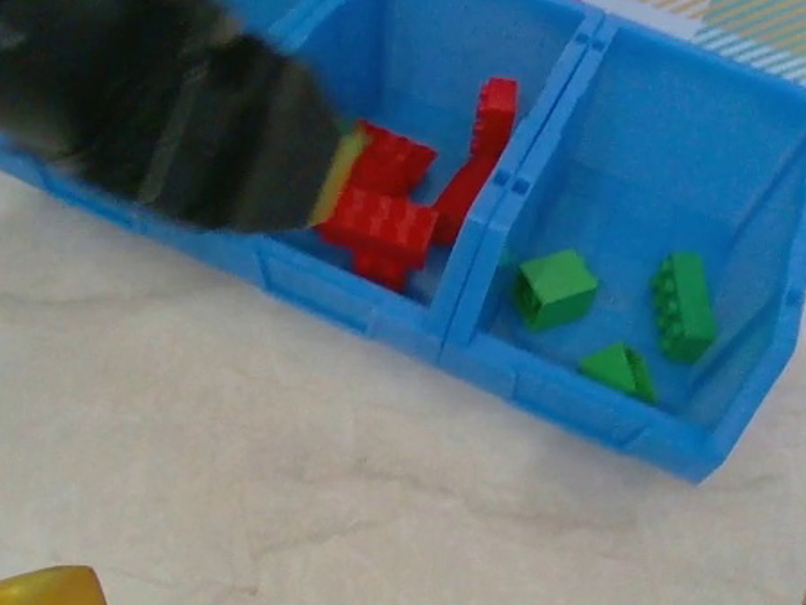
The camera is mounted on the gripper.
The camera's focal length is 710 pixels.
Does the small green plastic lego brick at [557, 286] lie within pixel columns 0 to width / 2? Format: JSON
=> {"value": "no"}
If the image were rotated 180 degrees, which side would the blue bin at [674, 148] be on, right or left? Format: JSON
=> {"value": "left"}
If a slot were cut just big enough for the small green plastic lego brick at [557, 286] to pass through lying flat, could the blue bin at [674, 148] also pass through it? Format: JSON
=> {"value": "no"}
